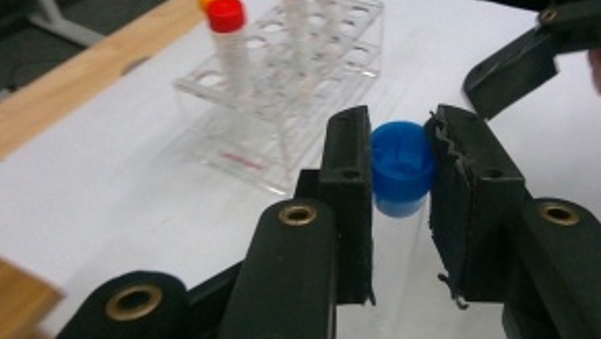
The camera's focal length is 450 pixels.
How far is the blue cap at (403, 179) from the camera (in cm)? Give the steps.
True size ≈ 2.1 cm
Endpoints: (403, 122), (403, 216)
Apparent size = 216 − 122 = 94 px
Depth = focal length × true size / apparent size = 450 × 2.1 / 94 = 10.1 cm
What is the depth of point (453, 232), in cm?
8.4
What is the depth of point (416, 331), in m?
0.243
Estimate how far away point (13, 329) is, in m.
0.159
